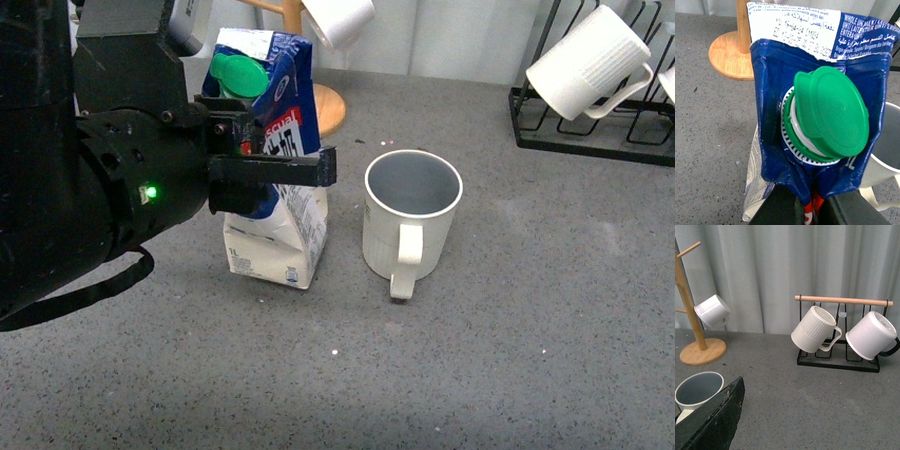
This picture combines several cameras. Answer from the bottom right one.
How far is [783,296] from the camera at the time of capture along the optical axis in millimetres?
635

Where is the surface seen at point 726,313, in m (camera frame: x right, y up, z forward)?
(-0.168, 0.066, 0.566)

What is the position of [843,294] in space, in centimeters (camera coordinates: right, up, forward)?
(17.5, 13.2, 59.9)

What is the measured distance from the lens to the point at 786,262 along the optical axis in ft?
1.873

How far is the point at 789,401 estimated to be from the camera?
0.446m

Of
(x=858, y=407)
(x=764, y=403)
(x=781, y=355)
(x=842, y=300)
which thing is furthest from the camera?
(x=781, y=355)

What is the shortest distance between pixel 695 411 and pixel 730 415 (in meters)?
0.016

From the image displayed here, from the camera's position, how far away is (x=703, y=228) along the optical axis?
58.0 cm

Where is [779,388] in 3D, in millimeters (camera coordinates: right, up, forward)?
(-19, -122, 483)

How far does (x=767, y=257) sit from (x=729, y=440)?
57.3cm

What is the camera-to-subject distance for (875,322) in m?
0.428

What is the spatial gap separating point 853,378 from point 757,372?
25.1 cm

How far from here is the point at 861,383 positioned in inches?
18.88

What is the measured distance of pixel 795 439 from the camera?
366 mm

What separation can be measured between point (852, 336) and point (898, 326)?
0.277m

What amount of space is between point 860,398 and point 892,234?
1.393ft

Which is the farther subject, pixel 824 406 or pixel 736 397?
pixel 824 406

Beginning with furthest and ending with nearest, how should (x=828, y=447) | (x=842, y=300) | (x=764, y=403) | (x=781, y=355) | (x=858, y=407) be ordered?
1. (x=781, y=355)
2. (x=842, y=300)
3. (x=764, y=403)
4. (x=858, y=407)
5. (x=828, y=447)

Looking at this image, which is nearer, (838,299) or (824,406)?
(824,406)

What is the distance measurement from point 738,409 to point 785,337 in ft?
1.968

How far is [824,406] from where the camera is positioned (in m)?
0.426

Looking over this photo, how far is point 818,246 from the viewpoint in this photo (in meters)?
0.561

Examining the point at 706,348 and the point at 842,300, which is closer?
the point at 842,300
